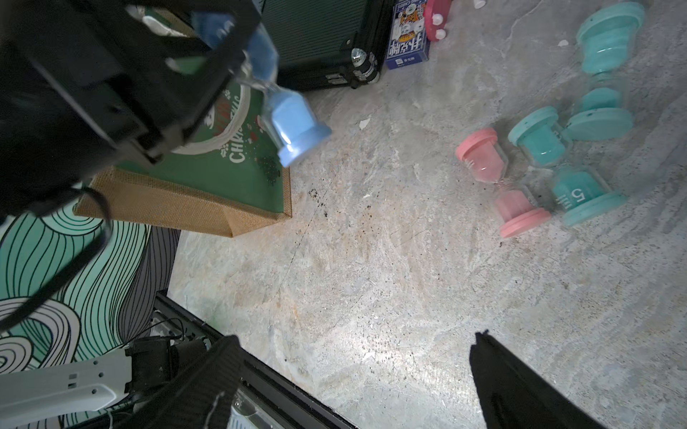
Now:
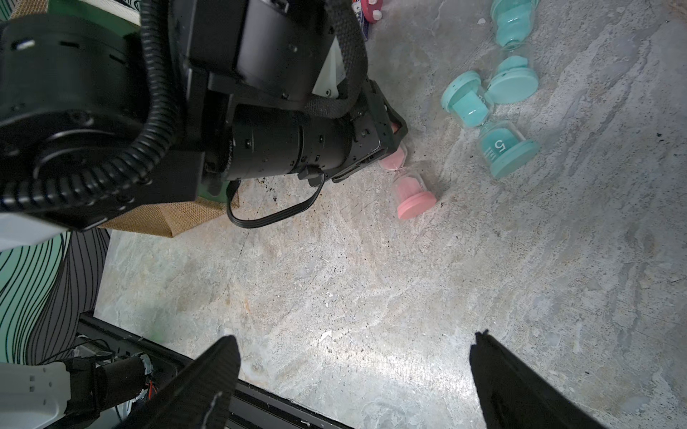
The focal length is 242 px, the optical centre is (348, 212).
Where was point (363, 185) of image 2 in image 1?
[415, 212]
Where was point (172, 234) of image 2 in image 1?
[232, 234]
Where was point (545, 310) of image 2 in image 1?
[618, 380]
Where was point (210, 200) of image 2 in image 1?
[267, 211]
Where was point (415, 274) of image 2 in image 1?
[466, 312]
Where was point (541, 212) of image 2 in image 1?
[622, 269]
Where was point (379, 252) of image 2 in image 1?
[428, 283]
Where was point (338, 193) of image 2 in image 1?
[388, 217]
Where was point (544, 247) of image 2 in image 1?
[622, 310]
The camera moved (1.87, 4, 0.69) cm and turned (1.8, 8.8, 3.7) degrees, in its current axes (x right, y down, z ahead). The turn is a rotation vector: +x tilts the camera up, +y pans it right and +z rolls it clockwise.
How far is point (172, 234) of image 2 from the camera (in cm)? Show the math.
In image 1: (232, 234)
Lens distortion: small
Without the rotation = (232, 234) rotated by (-1.8, -8.8, -3.7) degrees = (184, 254)
Disparity in y = 254 - 234 = 20 px
Pixels from centre = 254 - 212 = 42 px
Depth = (focal length * move down - pixels from centre * move ahead) / disparity = (242 * 4 - 42 * 0.69) / 20 = (968 - 28.98) / 20 = 939.02 / 20 = 47.0 cm
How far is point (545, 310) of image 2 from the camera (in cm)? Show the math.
In image 1: (618, 380)
Lens distortion: small, but non-square pixels can throw off triangulation
Depth ~ 22.5 cm
